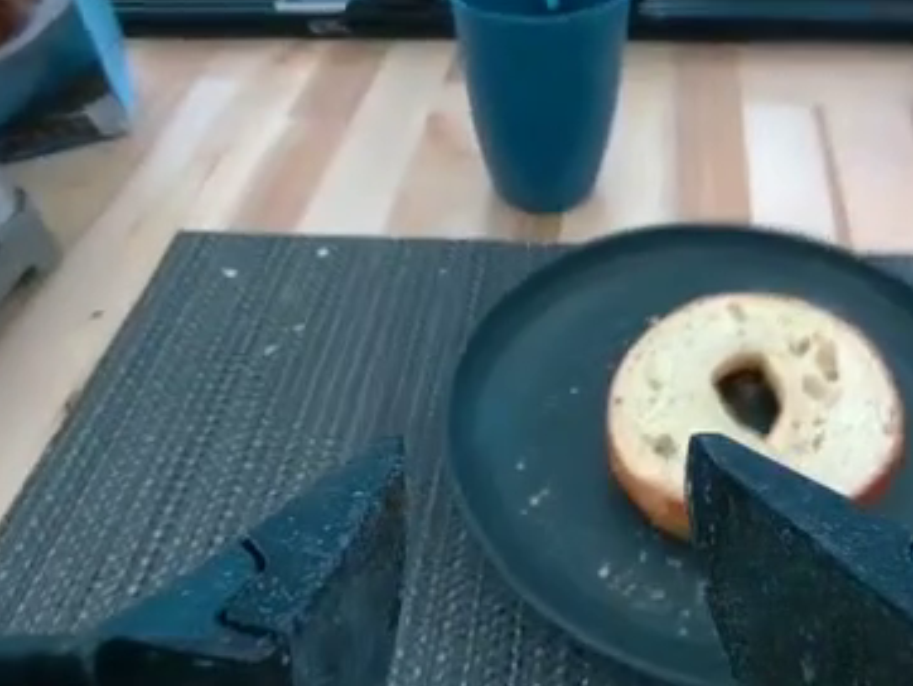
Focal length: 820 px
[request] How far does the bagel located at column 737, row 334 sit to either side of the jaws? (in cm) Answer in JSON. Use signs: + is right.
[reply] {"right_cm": 8.5}
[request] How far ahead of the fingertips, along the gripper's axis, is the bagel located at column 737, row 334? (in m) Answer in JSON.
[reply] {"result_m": 0.184}
